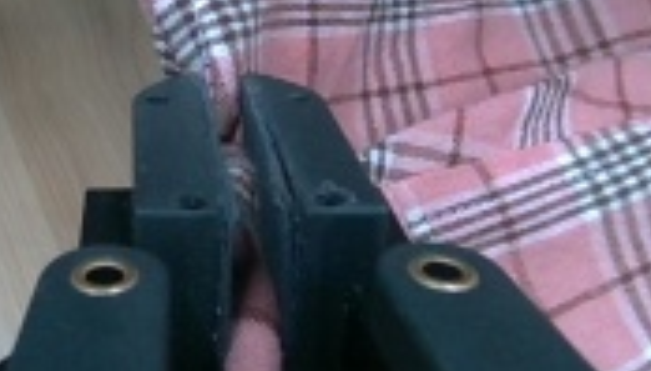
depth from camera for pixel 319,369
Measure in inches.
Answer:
3.3 inches
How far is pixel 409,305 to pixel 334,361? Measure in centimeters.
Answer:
1.5 centimeters
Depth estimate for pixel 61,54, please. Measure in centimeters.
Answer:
19.7 centimeters
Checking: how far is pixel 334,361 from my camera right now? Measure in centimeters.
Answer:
8.4 centimeters
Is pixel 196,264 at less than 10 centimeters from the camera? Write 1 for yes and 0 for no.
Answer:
1
